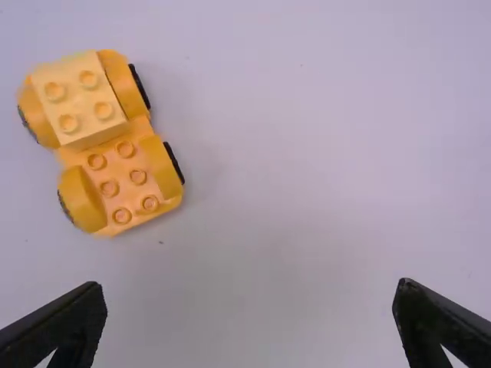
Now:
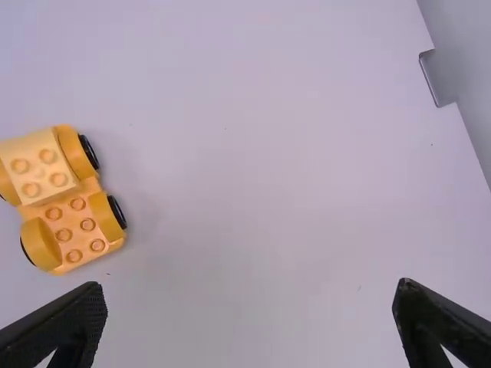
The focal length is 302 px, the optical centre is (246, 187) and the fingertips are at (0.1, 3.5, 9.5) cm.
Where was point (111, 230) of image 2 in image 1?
[166, 184]
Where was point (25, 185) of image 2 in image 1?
[63, 118]
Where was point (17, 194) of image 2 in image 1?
[53, 130]
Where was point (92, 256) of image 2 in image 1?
[143, 217]
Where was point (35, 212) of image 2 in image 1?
[75, 159]
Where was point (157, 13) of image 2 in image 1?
out of view
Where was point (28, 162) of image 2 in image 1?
[66, 87]
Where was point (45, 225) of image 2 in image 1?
[87, 175]
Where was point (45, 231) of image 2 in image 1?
[87, 184]
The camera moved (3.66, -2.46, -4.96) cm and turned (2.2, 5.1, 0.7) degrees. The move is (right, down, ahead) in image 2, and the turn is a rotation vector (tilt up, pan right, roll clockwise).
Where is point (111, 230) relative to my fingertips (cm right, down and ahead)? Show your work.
In image 1: (166, 184)
Lens distortion: small
Corrected for the turn = (166, 184) rotated by (-2.2, -5.1, -0.7) degrees = (136, 197)
Disparity in y = 197 − 230 = -33 px
Pixels from centre = 197 − 187 = 10 px
Depth = (focal length × move down − pixels from centre × move ahead) ÷ disparity = (302 × (-2.46) − 10 × (-4.96)) ÷ (-33) = (-742.92 − (-49.6)) ÷ (-33) = -693.32 ÷ (-33) = 21.0 cm
Right of the camera = (x − centre x) × depth ÷ focal length = (111 − 246) × 21.0 ÷ 302 = -9.4 cm
Down from the camera = (y − centre y) × depth ÷ focal length = (230 − 187) × 21.0 ÷ 302 = 3.0 cm
Offset = (right, down, depth) − fingertips = (-9.4, 3.0, 21.0) − (0.1, 3.5, 9.5) = (-9.5, -0.5, 11.5) cm
Between the fingers? no
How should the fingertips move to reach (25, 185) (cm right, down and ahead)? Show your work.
In image 1: (63, 118)
Lens distortion: small
Corrected for the turn = (63, 118) rotated by (-2.2, -5.1, -0.7) degrees = (25, 129)
Disparity in y = 129 − 185 = -56 px
Pixels from centre = 129 − 187 = -58 px
Depth = (focal length × move down − pixels from centre × move ahead) ÷ disparity = (302 × (-2.46) − (-58) × (-4.96)) ÷ (-56) = (-742.92 − 287.68) ÷ (-56) = -1030.6 ÷ (-56) = 18.4 cm
Right of the camera = (x − centre x) × depth ÷ focal length = (25 − 246) × 18.4 ÷ 302 = -13.5 cm
Down from the camera = (y − centre y) × depth ÷ focal length = (185 − 187) × 18.4 ÷ 302 = -0.1 cm
Offset = (right, down, depth) − fingertips = (-13.5, -0.1, 18.4) − (0.1, 3.5, 9.5) = (-13.6, -3.6, 8.9) cm
Between the fingers? no
